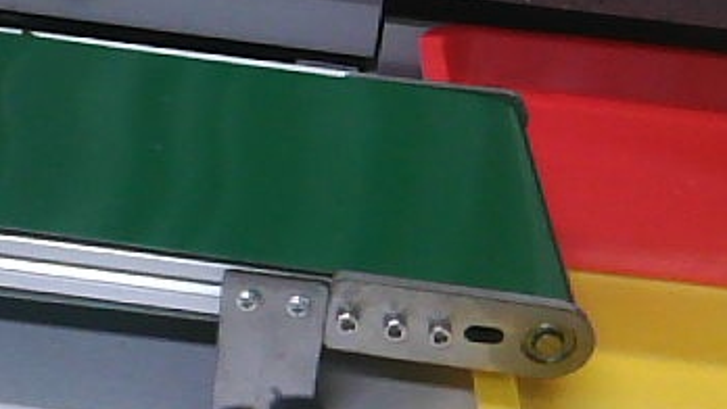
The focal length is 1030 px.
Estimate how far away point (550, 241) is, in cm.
34.5
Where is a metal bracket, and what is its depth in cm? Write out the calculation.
Pixel: (272, 316)
Endpoints: (221, 353), (319, 364)
Size in the image = sqrt((319 - 221)^2 + (364 - 353)^2) = 99 px
True size: about 3.2 cm
Distance from the camera = focal length * true size / size in the image = 1030 * 3.2 / 99 = 33.3 cm
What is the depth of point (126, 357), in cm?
38.0
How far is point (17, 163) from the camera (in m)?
0.356
